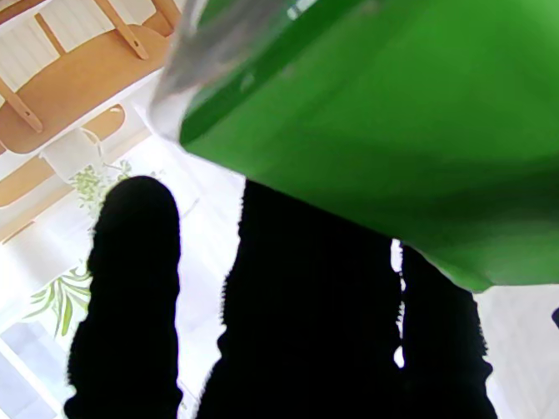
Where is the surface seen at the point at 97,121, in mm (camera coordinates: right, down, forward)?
(-169, -85, 461)

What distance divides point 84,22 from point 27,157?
5.46 inches

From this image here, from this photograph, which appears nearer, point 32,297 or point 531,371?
point 32,297

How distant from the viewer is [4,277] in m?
0.46

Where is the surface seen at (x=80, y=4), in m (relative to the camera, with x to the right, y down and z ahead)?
(-0.187, -0.197, 0.459)

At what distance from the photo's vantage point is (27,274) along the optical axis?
464mm

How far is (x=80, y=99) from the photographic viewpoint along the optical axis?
1.508 ft

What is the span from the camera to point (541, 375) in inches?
24.58

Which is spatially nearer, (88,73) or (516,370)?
(88,73)

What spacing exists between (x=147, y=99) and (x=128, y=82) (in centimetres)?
2.2

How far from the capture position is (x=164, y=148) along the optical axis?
18.42 inches

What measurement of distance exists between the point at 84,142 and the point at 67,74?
65 mm

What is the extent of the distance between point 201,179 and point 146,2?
0.18 meters

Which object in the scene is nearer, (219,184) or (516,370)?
(219,184)

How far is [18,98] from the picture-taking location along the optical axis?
45.7 centimetres

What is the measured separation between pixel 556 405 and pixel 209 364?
533 millimetres

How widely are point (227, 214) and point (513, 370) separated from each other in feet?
1.50

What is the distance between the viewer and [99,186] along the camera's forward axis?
1.522 feet

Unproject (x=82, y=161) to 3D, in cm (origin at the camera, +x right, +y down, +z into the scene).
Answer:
(-18.2, -4.7, 46.2)

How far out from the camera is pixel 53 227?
0.46 meters

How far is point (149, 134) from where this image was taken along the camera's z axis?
0.47 m
